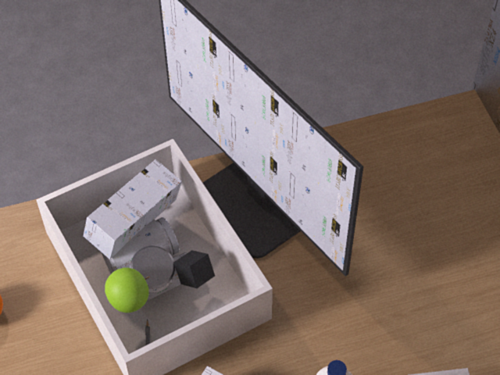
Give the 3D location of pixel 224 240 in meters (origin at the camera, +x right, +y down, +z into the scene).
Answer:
(-0.050, 0.103, 2.057)

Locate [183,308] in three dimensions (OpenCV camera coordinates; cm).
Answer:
(-12.8, 23.6, 204.4)

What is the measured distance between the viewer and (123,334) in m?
2.014

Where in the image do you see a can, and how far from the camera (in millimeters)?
[154,266], 1991 millimeters

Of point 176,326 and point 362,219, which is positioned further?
point 362,219

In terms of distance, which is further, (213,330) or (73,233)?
(73,233)

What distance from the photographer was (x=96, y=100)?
3.451 meters

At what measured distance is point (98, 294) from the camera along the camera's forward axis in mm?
2065

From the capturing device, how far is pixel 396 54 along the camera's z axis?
11.666ft

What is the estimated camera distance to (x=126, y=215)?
1988 millimetres

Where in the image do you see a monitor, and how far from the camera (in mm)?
(260, 144), 1970 mm

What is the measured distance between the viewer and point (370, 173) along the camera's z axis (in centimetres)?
223.0

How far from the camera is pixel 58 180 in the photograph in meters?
3.267

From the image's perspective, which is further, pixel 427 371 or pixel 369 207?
pixel 369 207

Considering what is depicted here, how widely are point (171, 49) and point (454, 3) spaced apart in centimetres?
187.0

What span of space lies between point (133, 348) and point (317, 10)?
1.970 m

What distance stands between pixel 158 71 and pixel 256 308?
5.588ft

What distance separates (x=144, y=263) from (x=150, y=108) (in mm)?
1498

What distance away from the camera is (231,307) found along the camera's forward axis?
1914 mm
